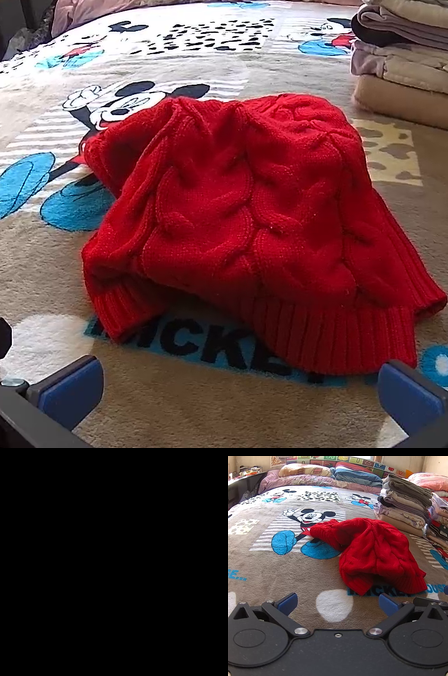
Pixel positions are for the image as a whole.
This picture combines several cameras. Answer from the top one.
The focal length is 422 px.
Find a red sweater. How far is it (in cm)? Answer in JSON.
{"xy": [246, 219], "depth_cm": 25.4}
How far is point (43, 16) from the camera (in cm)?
152.6
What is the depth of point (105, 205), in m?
0.370
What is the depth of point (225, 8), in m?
1.043
